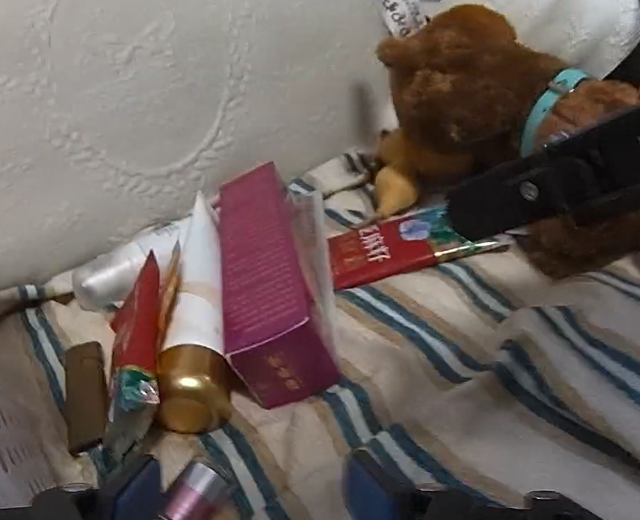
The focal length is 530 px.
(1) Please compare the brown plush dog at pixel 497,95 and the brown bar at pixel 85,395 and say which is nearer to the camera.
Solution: The brown bar.
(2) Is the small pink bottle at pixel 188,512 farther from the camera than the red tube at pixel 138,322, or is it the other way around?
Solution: The red tube.
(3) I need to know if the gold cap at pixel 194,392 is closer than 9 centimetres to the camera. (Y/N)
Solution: N.
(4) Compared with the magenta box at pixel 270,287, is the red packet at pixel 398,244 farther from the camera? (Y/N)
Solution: Y.
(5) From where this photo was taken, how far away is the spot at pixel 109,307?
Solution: 30.0 centimetres.
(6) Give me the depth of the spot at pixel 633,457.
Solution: 14.9 centimetres.
